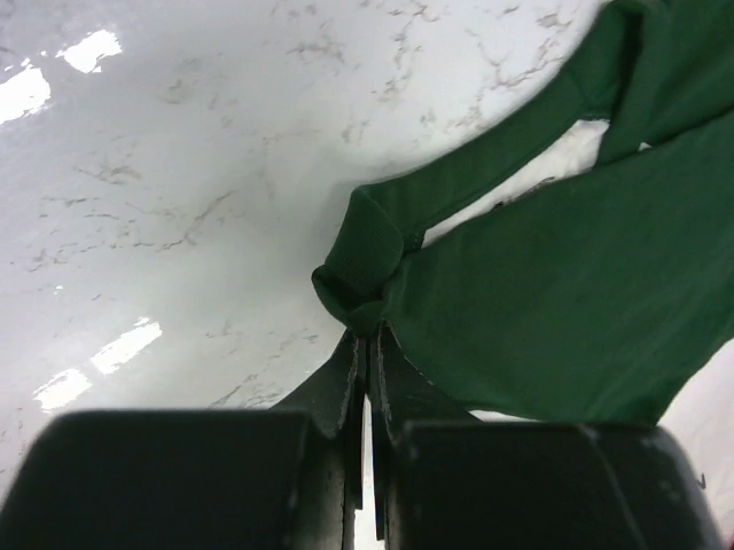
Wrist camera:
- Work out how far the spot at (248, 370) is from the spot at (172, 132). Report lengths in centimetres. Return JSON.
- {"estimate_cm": 9.1}
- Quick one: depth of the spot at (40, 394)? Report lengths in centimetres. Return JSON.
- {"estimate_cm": 14.4}
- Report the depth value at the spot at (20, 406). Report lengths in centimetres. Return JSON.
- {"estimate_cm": 14.3}
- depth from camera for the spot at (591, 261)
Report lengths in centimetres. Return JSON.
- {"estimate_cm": 24.1}
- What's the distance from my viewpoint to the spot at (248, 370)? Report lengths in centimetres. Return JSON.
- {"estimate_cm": 17.5}
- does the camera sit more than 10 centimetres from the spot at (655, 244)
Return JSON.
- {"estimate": true}
